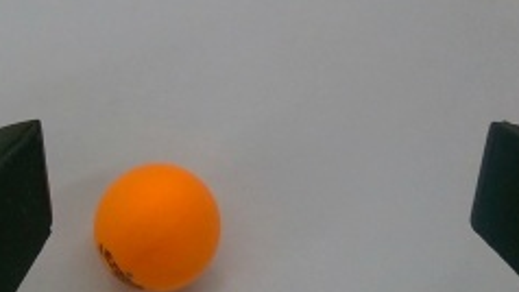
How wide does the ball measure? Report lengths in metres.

It's about 0.037 m across.

